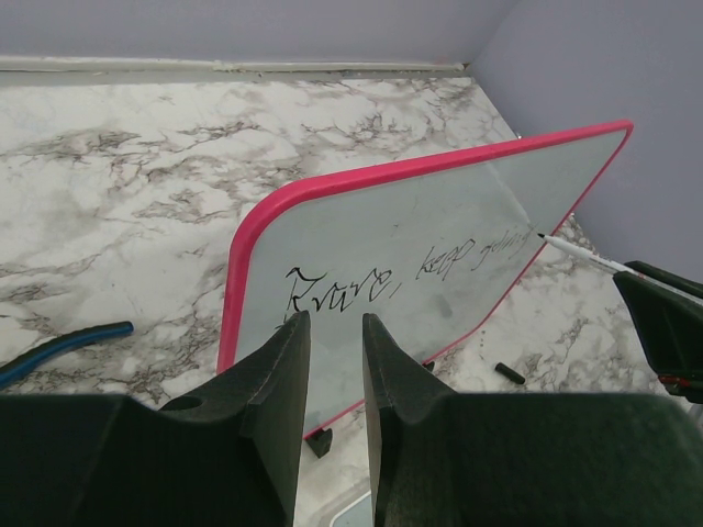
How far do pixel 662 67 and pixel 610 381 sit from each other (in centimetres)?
49.1

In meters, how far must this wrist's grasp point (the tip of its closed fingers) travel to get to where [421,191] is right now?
0.080

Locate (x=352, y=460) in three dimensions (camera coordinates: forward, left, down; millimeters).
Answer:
(399, 3, 178)

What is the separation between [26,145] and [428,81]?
2.042 feet

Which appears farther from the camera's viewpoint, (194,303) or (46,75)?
(46,75)

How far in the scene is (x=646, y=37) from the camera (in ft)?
2.190

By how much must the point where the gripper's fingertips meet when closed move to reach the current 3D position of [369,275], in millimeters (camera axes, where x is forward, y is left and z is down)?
(74, -14, -16)

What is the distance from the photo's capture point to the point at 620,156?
739 millimetres

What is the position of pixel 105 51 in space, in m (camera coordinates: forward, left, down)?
(0.477, 0.279, -0.244)

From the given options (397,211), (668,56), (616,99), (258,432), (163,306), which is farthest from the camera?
(616,99)

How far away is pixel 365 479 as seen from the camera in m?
0.396

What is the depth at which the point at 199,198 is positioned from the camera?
0.453 meters

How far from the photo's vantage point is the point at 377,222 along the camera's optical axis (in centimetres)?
19.1

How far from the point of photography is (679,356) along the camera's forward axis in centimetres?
31.3

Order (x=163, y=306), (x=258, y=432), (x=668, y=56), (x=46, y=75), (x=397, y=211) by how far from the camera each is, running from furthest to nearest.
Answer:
(x=668, y=56) → (x=46, y=75) → (x=163, y=306) → (x=397, y=211) → (x=258, y=432)

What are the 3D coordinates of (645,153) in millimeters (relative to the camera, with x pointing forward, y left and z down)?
(709, -484, -193)

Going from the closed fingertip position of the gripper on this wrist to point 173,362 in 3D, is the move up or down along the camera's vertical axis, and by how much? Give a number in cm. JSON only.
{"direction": "down", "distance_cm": 6.2}

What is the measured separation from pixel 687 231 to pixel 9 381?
0.892 metres

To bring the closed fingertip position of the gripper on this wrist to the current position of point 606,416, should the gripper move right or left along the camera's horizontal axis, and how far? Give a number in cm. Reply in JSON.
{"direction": "right", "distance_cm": 2.6}

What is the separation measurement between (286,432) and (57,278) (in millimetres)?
347

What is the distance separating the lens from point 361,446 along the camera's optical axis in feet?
1.346

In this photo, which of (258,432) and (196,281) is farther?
(196,281)

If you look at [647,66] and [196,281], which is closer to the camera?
[196,281]

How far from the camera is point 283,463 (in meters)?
0.098

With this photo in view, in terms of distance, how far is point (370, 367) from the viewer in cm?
10.0

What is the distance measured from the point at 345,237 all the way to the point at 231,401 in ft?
0.373

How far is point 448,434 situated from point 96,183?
46.1 cm
